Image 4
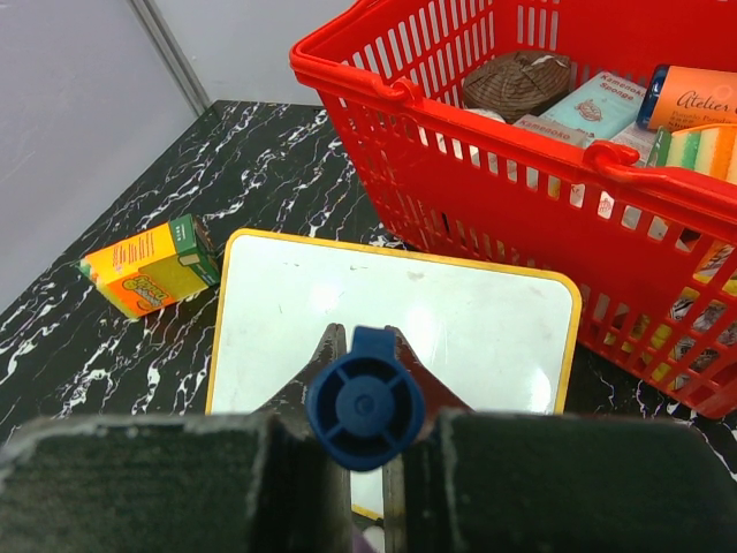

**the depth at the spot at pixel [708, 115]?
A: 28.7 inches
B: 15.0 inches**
B: 15.0 inches

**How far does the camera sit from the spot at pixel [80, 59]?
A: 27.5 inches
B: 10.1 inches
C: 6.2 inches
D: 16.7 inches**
A: 27.5 inches

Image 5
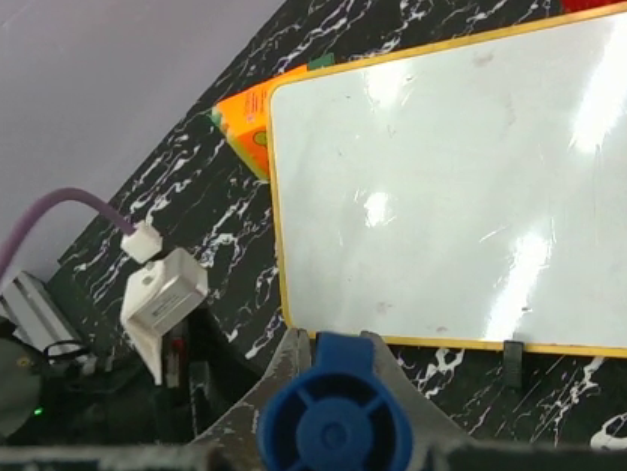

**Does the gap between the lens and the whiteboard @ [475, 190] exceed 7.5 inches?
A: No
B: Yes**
B: Yes

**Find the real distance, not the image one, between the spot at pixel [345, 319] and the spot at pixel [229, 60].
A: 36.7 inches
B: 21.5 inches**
B: 21.5 inches

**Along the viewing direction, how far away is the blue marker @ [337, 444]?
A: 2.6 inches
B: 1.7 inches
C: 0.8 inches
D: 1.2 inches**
A: 2.6 inches

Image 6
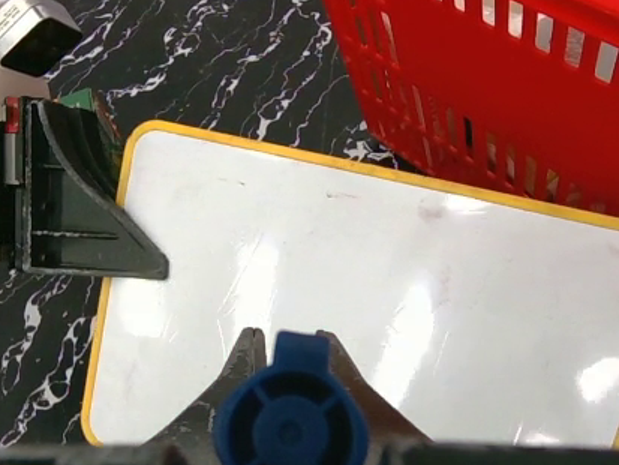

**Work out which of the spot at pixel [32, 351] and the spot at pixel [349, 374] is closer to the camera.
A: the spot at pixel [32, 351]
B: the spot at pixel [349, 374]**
B: the spot at pixel [349, 374]

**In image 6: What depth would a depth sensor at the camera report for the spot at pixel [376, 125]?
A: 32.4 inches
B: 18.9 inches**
B: 18.9 inches

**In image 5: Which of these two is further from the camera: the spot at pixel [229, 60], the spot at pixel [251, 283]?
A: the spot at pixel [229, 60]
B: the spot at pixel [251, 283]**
A: the spot at pixel [229, 60]

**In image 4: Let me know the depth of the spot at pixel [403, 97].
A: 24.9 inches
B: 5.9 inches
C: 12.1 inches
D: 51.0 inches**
C: 12.1 inches

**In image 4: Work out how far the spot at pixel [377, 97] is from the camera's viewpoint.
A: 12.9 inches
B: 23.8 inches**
A: 12.9 inches

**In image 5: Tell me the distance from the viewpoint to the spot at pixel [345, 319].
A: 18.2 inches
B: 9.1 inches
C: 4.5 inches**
A: 18.2 inches

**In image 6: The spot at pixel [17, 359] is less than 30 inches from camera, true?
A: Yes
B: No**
A: Yes

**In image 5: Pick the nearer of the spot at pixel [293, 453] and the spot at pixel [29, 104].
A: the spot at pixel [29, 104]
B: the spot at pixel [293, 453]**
B: the spot at pixel [293, 453]

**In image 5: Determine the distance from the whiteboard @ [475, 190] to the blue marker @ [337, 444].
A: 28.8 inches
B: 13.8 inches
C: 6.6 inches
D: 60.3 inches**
B: 13.8 inches

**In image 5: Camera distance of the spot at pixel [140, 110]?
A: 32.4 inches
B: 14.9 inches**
A: 32.4 inches

